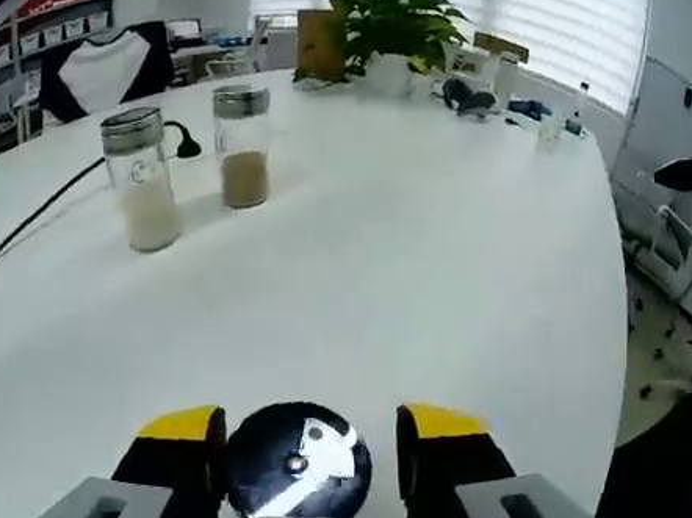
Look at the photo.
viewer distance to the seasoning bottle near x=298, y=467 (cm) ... 7.9
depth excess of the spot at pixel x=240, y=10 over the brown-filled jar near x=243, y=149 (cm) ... 284.5
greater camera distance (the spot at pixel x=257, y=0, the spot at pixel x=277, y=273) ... spot at pixel x=257, y=0
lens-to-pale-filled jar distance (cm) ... 22.4
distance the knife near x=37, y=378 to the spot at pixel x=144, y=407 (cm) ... Knife not visible.
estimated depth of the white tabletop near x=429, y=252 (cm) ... 30.4
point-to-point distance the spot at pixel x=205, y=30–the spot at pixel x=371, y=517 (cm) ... 373.0
